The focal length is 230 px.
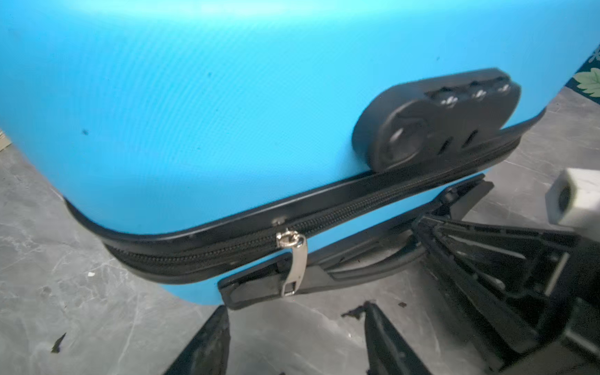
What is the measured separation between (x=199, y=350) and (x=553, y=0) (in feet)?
0.553

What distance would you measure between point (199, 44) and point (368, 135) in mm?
55

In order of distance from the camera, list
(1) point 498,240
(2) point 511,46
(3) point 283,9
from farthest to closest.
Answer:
(1) point 498,240 → (2) point 511,46 → (3) point 283,9

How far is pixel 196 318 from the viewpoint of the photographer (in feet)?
0.594

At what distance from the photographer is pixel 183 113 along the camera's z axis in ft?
0.197

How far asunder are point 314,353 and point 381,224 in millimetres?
101

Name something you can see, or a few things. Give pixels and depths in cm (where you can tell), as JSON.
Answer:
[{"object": "black handle", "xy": [357, 258]}, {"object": "black combination lock", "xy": [437, 115], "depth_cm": 8.0}]

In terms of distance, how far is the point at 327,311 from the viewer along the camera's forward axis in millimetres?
188

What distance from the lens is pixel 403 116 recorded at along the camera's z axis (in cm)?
7.5

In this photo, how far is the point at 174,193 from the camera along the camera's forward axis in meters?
0.077

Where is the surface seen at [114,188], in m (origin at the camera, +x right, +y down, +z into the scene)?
(-0.056, 0.000, 0.071)

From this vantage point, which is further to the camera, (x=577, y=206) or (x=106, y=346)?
(x=106, y=346)

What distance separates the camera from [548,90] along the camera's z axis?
12.8cm

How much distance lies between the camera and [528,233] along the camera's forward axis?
13.1 cm

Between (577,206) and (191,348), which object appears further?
(577,206)

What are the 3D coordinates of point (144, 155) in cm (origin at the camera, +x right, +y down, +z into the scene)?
(-4.3, -0.8, 6.5)

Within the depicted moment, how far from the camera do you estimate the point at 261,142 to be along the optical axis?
0.243 feet

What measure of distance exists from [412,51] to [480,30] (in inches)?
1.14
